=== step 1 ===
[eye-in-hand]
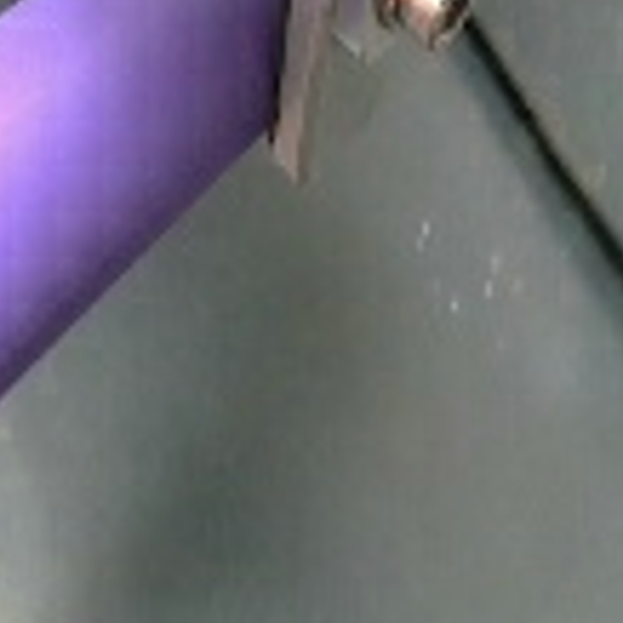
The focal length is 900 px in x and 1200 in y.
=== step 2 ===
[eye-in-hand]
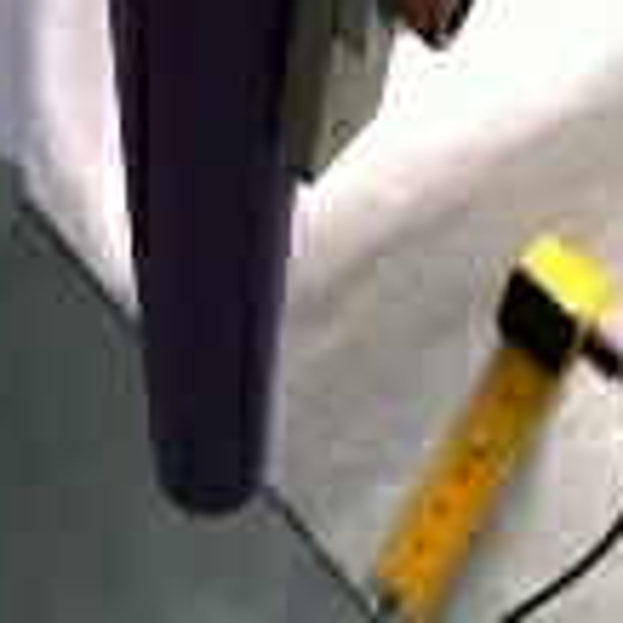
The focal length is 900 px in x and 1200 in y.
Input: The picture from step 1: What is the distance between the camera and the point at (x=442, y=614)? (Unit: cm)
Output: I'd estimate 25.9 centimeters.
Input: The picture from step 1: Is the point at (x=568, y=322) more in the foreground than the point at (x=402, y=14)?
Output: No.
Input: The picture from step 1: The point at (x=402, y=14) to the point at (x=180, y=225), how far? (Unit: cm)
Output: They're about 19.2 centimeters apart.
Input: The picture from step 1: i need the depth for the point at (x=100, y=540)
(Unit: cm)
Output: It's 24.9 centimeters away.
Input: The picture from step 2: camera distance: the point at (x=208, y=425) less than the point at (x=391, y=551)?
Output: Yes.
